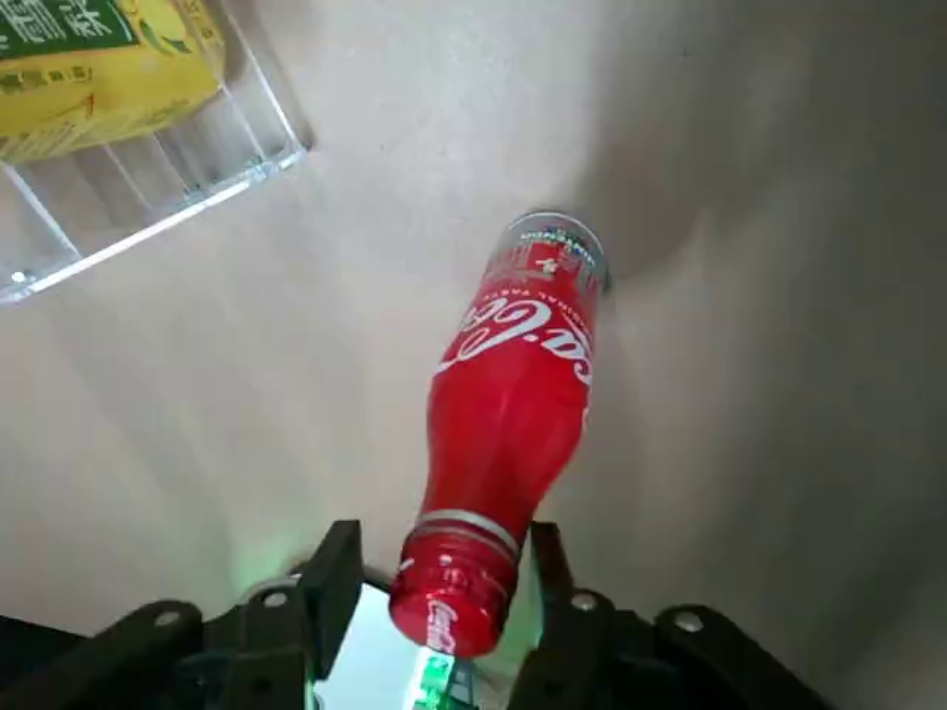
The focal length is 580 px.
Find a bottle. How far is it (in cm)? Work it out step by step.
Position in the image: (508, 400)
Endpoints: (427, 405), (569, 458)
Apparent size = sqrt((569 - 427)^2 + (458 - 405)^2) = 152 px
Physical size: about 4.5 cm
Distance from the camera = focal length * physical size / apparent size = 580 * 4.5 / 152 = 17.2 cm
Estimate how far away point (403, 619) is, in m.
0.127
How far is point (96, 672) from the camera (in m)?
0.087
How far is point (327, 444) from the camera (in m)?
0.385
